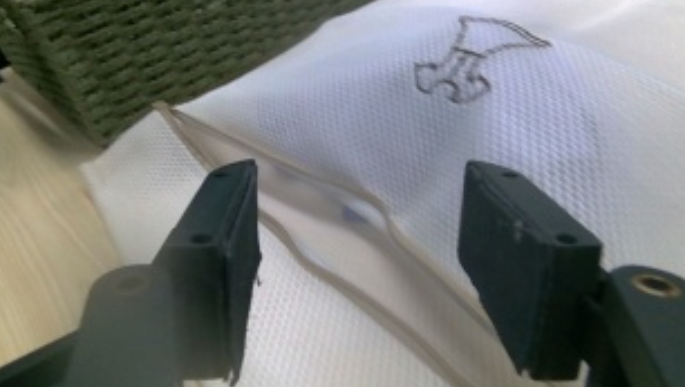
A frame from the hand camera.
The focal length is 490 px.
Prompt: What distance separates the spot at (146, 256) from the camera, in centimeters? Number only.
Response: 27.9

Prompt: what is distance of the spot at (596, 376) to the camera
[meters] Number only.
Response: 0.073

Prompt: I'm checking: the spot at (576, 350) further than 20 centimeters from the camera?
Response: no

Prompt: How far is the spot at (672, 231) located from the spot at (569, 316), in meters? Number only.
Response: 0.169

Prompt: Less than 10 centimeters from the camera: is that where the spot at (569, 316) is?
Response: yes

